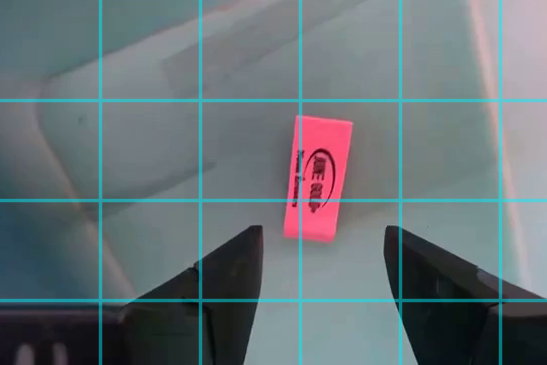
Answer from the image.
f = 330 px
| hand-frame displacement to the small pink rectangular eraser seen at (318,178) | left 0 centimeters, up 2 centimeters, forward 2 centimeters |
